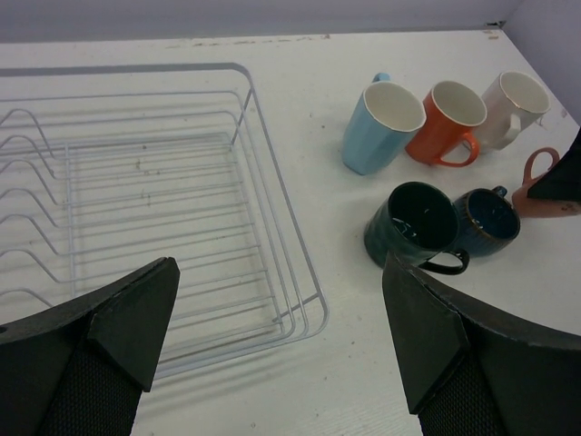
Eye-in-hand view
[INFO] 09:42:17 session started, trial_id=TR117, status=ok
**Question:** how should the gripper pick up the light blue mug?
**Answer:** gently, by the rim or handle

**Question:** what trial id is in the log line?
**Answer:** TR117

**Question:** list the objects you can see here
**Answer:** wire rack, several mugs, white table, gripper fingers

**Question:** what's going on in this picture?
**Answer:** A gripper is over a white table with an empty wire rack on the left and a group of differently coloured mugs on the right.

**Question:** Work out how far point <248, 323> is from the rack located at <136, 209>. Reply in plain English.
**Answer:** Roughly 18.7 centimetres.

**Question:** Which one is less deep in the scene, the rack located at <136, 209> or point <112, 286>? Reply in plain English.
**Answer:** It's point <112, 286>.

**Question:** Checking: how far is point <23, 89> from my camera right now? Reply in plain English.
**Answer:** Its depth is about 45.4 centimetres.

